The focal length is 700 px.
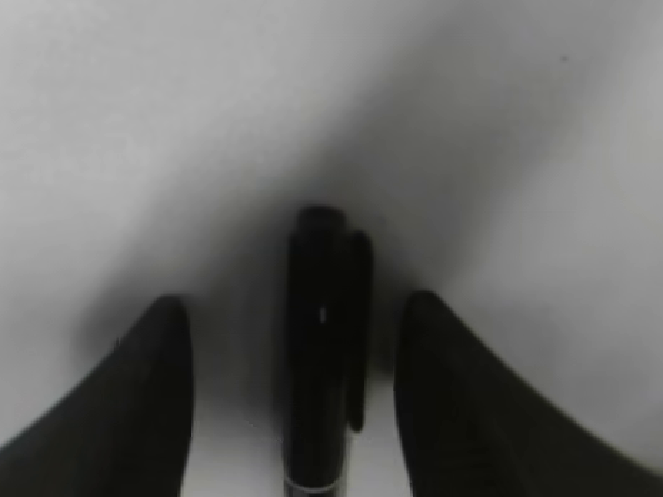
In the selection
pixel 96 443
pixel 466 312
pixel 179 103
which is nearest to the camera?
pixel 96 443

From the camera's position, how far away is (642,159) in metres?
0.107

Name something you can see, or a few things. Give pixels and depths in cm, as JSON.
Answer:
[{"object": "pen", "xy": [319, 373], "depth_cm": 11.6}]

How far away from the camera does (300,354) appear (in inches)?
4.50

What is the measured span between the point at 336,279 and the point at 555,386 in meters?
0.047

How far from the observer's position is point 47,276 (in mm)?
111

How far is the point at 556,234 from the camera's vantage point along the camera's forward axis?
11.3 cm

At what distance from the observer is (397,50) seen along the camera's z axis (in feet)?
0.317

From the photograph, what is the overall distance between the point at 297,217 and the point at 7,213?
0.044 meters

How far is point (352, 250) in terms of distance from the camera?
0.111 m

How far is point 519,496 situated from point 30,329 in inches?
3.25

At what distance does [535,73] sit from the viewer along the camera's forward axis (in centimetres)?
10.0

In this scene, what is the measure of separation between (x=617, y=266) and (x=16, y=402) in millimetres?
104

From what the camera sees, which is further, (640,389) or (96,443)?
(640,389)

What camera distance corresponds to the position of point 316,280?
0.359 feet

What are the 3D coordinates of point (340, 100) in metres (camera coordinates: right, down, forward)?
(0.001, -0.021, 0.100)

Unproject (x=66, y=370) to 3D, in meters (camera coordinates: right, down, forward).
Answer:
(-0.045, 0.021, 0.120)

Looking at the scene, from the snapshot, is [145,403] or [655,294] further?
[655,294]
